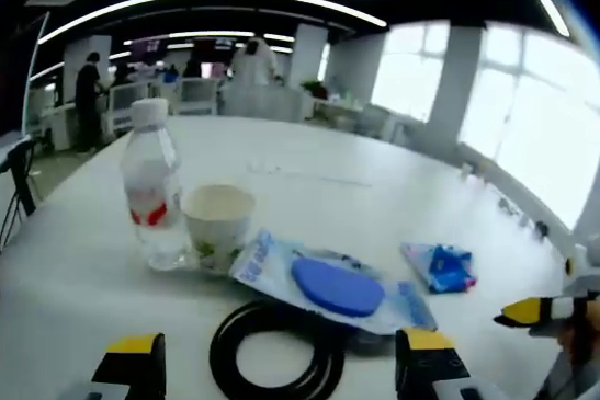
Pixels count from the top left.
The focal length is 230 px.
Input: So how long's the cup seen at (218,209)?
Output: 9.0 cm.
